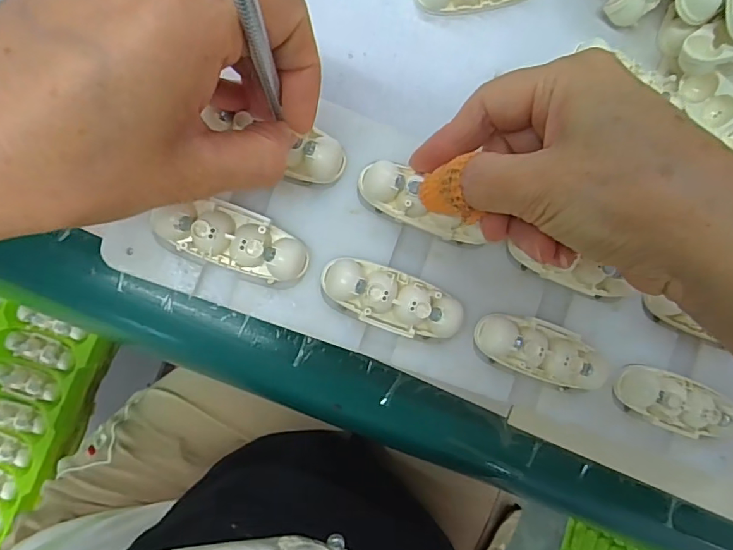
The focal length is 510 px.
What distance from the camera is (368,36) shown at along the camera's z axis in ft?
0.807

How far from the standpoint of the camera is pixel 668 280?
15.1cm

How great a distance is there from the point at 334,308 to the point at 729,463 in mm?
219

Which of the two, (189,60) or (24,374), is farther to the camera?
(24,374)

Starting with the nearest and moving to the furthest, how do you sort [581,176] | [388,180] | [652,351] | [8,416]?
[581,176] → [388,180] → [652,351] → [8,416]

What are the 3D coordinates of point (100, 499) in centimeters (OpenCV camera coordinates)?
(-18.7, 15.9, 36.9)

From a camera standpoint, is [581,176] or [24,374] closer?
[581,176]

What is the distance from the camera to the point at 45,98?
12.1cm

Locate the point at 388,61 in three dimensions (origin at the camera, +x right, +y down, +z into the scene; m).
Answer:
(0.011, -0.104, 0.247)

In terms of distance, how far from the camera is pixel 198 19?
0.409 feet

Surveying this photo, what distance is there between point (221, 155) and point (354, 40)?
119 millimetres

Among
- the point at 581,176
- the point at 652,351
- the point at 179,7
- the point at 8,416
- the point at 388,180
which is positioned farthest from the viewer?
the point at 8,416

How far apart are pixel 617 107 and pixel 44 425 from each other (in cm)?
52.4

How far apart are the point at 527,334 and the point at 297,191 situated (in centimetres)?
12.0

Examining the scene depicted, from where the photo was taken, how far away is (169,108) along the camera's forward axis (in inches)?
5.20

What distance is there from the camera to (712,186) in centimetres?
13.2

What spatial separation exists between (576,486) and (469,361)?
0.097 metres

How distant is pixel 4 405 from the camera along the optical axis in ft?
1.567

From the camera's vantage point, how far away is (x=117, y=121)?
128 mm

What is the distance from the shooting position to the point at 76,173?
0.131 meters

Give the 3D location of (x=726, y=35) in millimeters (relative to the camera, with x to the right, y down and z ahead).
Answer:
(170, -113, 232)

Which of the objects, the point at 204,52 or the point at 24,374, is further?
the point at 24,374

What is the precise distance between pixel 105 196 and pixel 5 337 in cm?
42.6
